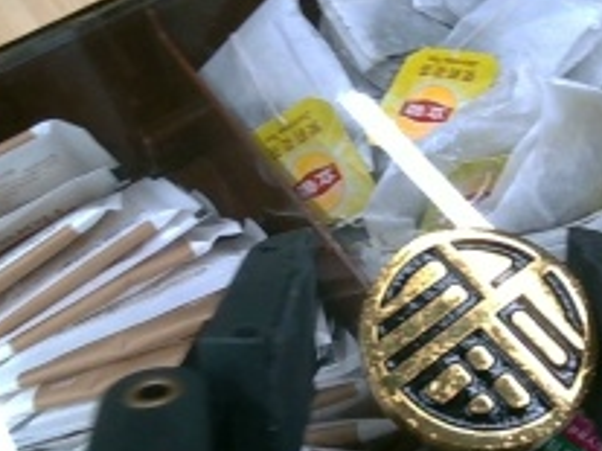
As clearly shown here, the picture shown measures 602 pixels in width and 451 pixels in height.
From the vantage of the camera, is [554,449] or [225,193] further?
[225,193]

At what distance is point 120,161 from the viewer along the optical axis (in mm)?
191

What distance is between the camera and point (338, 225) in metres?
0.159

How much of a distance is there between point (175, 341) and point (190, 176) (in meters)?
0.064

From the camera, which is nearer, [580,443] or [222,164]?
[580,443]

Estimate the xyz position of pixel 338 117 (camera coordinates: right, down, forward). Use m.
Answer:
(0.010, -0.027, 0.162)

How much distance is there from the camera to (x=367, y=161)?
16.1cm

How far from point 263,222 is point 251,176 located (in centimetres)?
1.2

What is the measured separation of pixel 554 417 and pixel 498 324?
14mm

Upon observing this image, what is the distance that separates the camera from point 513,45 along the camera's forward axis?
0.153 m

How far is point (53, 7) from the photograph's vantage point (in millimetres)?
262

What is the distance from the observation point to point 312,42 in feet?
0.554

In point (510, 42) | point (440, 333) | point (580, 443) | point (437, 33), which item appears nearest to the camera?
point (440, 333)

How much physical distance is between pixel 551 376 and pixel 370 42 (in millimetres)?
116

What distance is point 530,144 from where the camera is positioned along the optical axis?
14.0 cm

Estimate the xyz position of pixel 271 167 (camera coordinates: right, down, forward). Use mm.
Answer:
(-6, -13, 148)

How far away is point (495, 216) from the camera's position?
5.46 inches

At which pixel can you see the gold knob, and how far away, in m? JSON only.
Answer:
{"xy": [478, 338], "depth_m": 0.083}
